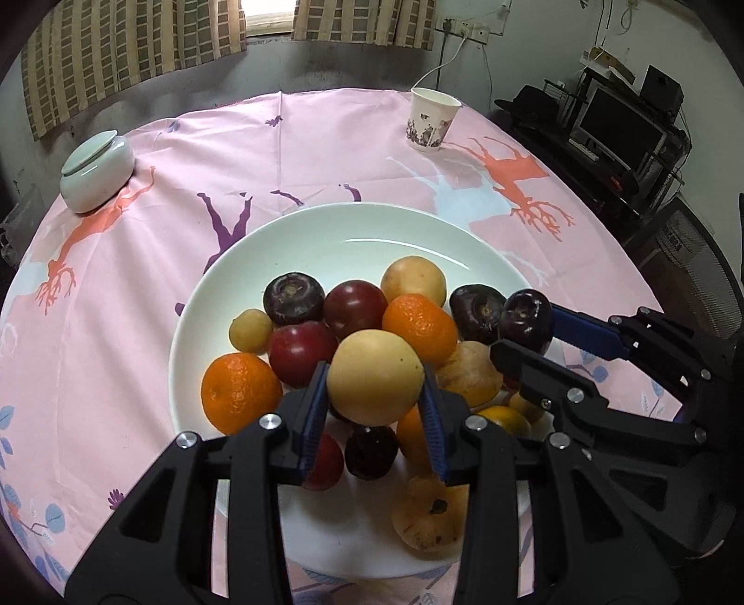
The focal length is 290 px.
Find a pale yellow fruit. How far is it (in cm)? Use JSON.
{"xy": [375, 373], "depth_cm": 9.6}
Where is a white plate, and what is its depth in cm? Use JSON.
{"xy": [339, 532], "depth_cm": 11.4}
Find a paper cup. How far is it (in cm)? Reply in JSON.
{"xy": [435, 110], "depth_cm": 30.9}
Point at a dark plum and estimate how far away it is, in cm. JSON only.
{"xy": [293, 299], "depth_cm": 17.5}
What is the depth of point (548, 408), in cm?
8.9
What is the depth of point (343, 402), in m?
0.099
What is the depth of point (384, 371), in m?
0.097
